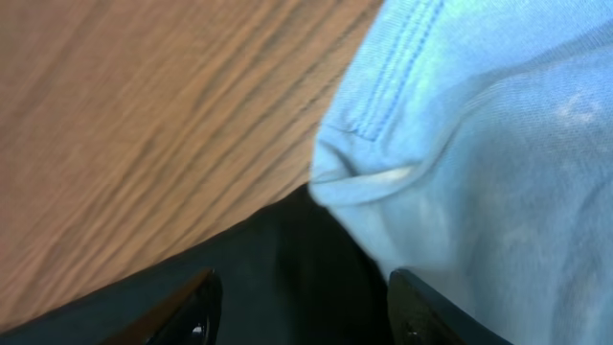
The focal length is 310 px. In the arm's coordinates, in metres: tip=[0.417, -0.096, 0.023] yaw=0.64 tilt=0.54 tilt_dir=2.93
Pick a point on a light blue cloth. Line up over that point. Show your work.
Light blue cloth: at (463, 168)
Spot straight below the gripper: (332, 257)
Gap right in the picture ≈ 0.045 m
Gap up in the picture ≈ 0.036 m
Picture right, in the arm's axes = (cos(yaw), sin(yaw)) = (cos(0.64), sin(0.64)) = (0.802, 0.597)
Picture up, in the arm's axes = (-sin(yaw), cos(yaw)) = (-0.597, 0.802)
Move = gap right × picture right + gap up × picture up = 0.045 × (0.802, 0.597) + 0.036 × (-0.597, 0.802) = (0.015, 0.056) m
New position = tip + move = (0.417, -0.096) + (0.015, 0.056) = (0.432, -0.040) m
Distance to move = √(0.015² + 0.056²) = 0.058 m
Already lined up (within 0.02 m)? 0.058 ≥ 0.02, so no
